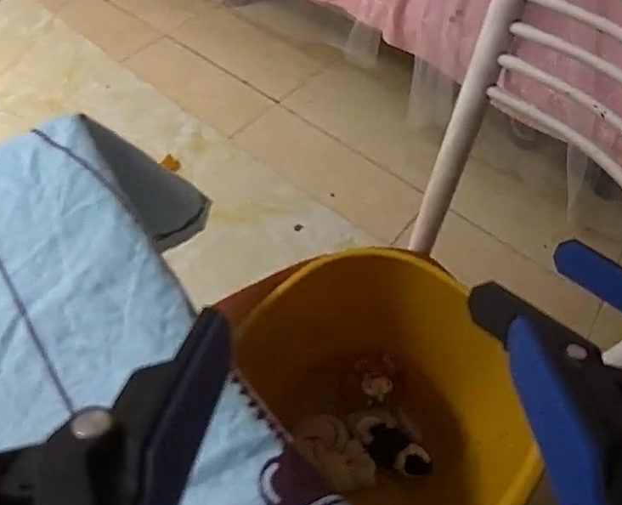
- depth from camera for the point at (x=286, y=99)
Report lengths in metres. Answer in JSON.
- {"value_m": 1.4}
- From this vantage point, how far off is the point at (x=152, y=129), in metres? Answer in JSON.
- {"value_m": 1.3}
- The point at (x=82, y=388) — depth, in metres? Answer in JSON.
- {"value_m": 0.2}
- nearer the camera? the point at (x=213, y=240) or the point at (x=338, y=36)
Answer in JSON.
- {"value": "point at (x=213, y=240)"}
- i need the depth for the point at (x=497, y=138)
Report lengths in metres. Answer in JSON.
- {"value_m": 1.4}
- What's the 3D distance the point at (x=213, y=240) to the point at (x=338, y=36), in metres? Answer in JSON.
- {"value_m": 0.8}
